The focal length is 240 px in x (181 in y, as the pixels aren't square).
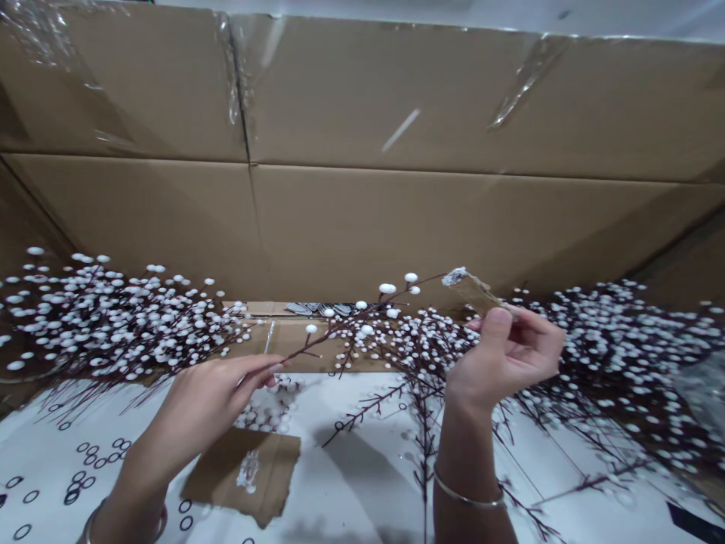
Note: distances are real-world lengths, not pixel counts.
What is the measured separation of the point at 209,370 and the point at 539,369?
0.27 metres

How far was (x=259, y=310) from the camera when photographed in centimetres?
60.3

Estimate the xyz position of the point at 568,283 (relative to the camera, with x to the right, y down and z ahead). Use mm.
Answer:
(463, 35, 627)

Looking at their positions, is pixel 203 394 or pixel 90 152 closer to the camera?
pixel 203 394

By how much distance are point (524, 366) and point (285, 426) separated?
1.190 ft

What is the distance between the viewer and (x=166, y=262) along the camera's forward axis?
1.355ft

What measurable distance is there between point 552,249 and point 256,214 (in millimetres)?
589

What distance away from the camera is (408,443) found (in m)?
0.38

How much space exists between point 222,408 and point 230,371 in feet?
0.12

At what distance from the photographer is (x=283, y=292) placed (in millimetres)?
531

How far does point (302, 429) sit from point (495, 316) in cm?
37.1

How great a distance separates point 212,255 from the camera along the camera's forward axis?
0.42 m

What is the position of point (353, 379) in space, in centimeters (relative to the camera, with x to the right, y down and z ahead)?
(-2.0, 27.9, 46.1)

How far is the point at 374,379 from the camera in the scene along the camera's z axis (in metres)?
0.47

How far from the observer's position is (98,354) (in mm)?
352

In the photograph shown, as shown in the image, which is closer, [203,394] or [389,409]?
[203,394]

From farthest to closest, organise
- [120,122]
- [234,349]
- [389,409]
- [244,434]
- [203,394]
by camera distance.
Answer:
[234,349]
[389,409]
[244,434]
[120,122]
[203,394]

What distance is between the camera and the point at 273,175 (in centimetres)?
34.2

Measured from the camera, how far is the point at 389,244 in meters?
0.47

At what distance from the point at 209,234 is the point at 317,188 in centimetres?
21.9

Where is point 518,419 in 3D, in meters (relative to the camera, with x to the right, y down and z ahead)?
(0.260, 0.334, 0.441)

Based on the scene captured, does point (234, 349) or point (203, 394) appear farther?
point (234, 349)

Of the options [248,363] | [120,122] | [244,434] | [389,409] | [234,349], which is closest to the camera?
[248,363]
